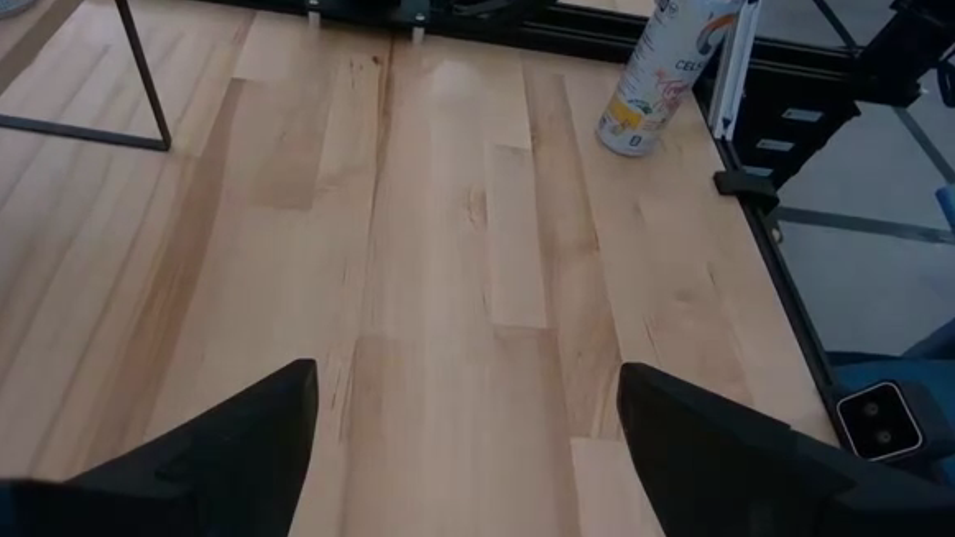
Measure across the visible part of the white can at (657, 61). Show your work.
Real size ~ 5.3 cm
Edges: (636, 48), (692, 83)
Size in pixels = sqrt((692 - 636)**2 + (83 - 48)**2) = 66 px
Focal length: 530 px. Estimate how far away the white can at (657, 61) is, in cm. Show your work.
Depth = focal length * real size / size in pixels = 530 * 5.3 / 66 = 42.6 cm
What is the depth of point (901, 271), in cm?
168.9
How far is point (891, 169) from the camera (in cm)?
200.0
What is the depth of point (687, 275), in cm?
42.7
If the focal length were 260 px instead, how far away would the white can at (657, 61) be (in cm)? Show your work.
Depth = focal length * real size / size in pixels = 260 * 5.3 / 66 = 20.9 cm
